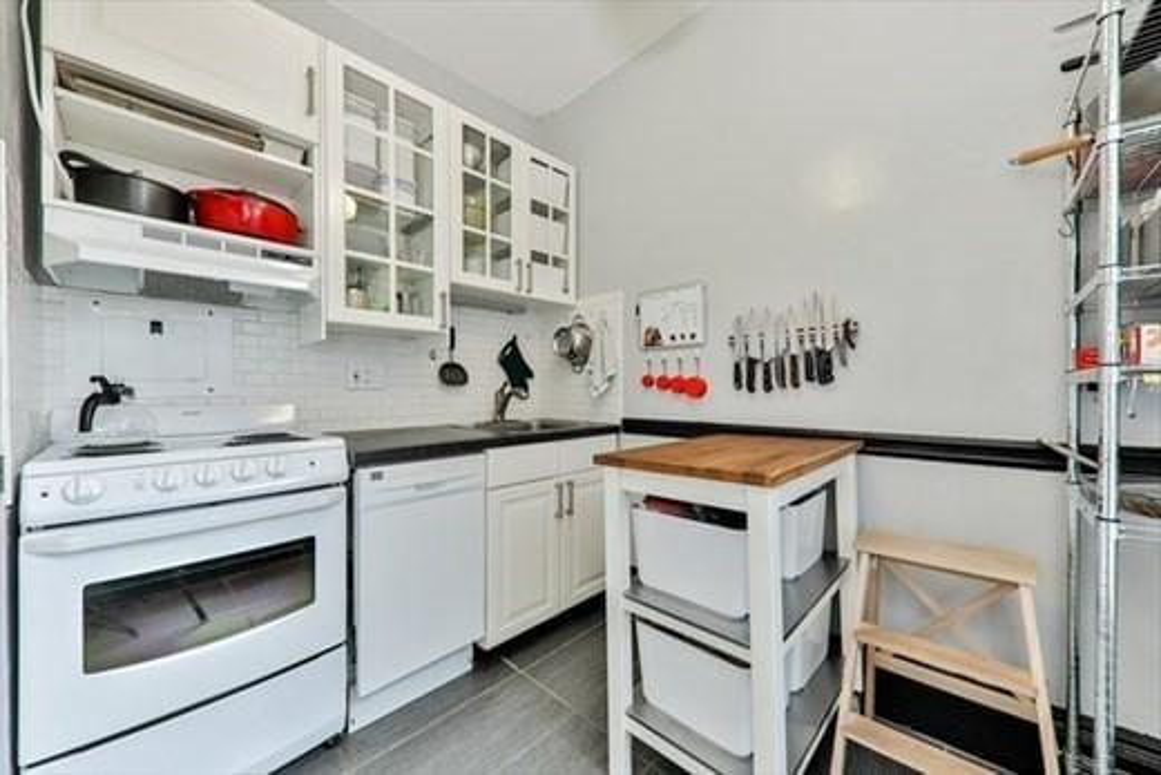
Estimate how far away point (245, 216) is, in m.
1.505
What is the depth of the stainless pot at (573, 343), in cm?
265.8
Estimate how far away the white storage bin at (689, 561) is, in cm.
128.2
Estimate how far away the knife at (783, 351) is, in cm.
193.7
